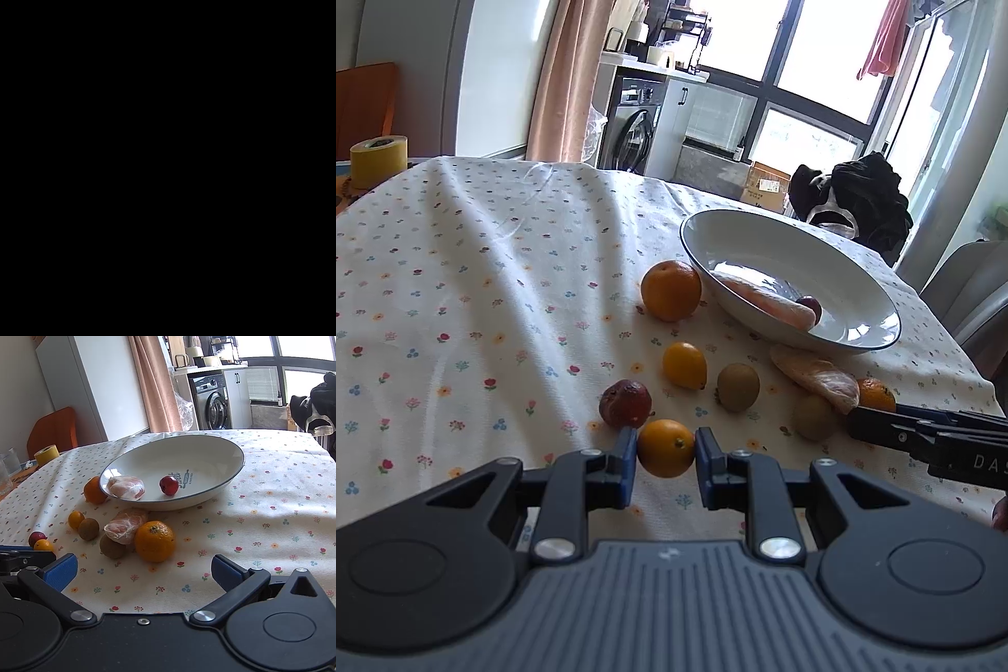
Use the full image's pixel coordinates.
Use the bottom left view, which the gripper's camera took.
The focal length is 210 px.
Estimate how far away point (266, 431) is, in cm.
40.5
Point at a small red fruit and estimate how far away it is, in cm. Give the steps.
Pixel: (169, 485)
Endpoints: (160, 479), (176, 492)
Apparent span = sqrt((176 - 160)^2 + (492 - 479)^2) = 21 px
Actual span ≈ 2.6 cm
Distance = focal length * actual span / apparent span = 210 * 2.6 / 21 = 26.0 cm
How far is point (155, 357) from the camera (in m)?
1.079
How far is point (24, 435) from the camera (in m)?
1.229
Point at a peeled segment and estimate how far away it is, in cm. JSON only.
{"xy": [127, 487], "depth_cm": 23.5}
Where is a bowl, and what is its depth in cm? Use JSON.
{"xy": [221, 487], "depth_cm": 21.2}
